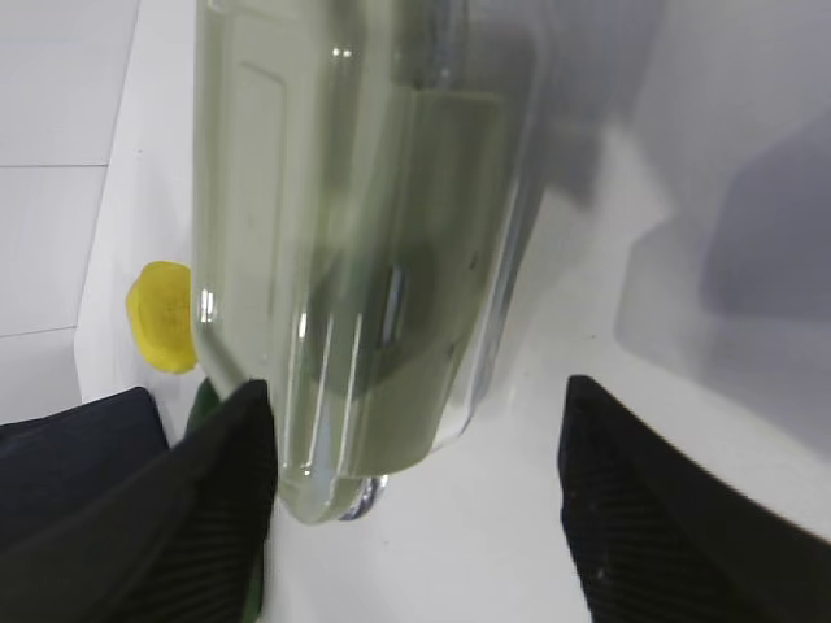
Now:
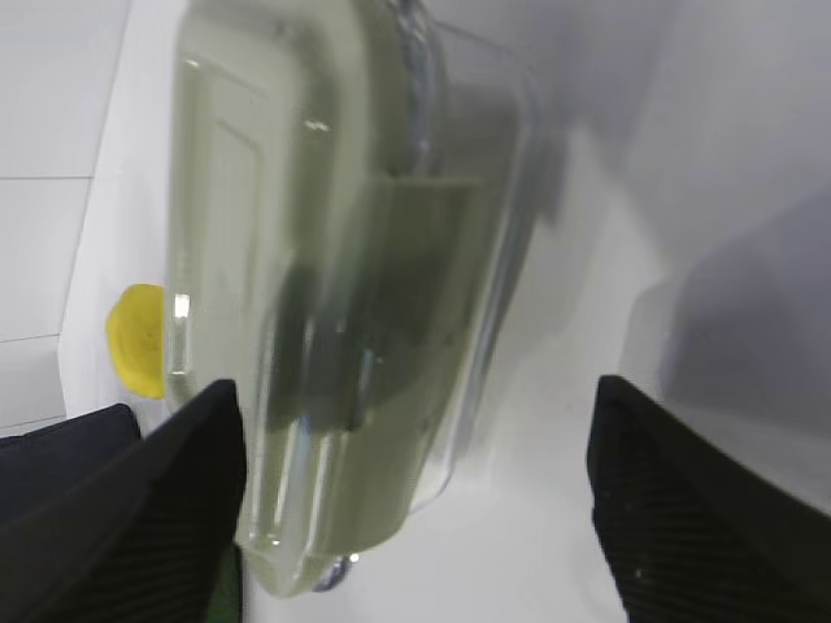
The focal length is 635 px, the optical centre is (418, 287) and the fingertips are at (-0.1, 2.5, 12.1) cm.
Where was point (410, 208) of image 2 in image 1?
[435, 118]
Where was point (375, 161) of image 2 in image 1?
[400, 74]
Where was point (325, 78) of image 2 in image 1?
out of view
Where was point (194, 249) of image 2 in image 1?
[220, 199]
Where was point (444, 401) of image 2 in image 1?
[468, 332]
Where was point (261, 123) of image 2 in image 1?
[286, 54]
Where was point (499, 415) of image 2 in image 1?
[519, 352]
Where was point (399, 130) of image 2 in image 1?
[422, 44]
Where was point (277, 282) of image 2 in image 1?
[307, 211]
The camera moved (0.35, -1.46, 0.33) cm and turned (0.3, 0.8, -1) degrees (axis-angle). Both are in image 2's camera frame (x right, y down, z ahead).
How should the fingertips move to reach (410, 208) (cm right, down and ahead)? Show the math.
In image 1: (435, 118)
Lens distortion: small
Without the rotation = (435, 118) rotated by (-0.3, -0.8, 1) degrees = (429, 122)
Disparity in y = 122 − 208 = -86 px
Pixels from centre = 122 − 287 = -165 px
Depth = (focal length × move down − pixels from centre × move ahead) / disparity = (635 × (-1.46) − (-165) × 0.33) / (-86) = (-927.1 − (-54.45)) / (-86) = -872.65 / (-86) = 10.1 cm
Right of the camera = (x − centre x) × depth / focal length = (410 − 418) × 10.1 / 635 = -0.1 cm
Down from the camera = (y − centre y) × depth / focal length = (208 − 287) × 10.1 / 635 = -1.3 cm
Offset = (right, down, depth) − fingertips = (-0.1, -1.3, 10.1) − (-0.1, 2.5, 12.1) = (0.0, -3.8, -2.0) cm
Is that point where the fingertips would close? no
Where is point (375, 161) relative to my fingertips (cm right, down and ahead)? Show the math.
In image 1: (400, 74)
Lens distortion: small
Without the rotation = (400, 74) rotated by (-0.3, -0.8, 1) degrees = (395, 77)
Disparity in y = 77 − 161 = -84 px
Pixels from centre = 77 − 287 = -210 px
Depth = (focal length × move down − pixels from centre × move ahead) / disparity = (635 × (-1.46) − (-210) × 0.33) / (-84) = (-927.1 − (-69.3)) / (-84) = -857.8 / (-84) = 10.2 cm
Right of the camera = (x − centre x) × depth / focal length = (375 − 418) × 10.2 / 635 = -0.7 cm
Down from the camera = (y − centre y) × depth / focal length = (161 − 287) × 10.2 / 635 = -2.0 cm
Offset = (right, down, depth) − fingertips = (-0.7, -2.0, 10.2) − (-0.1, 2.5, 12.1) = (-0.6, -4.5, -1.9) cm
Is that point where the fingertips would close? no
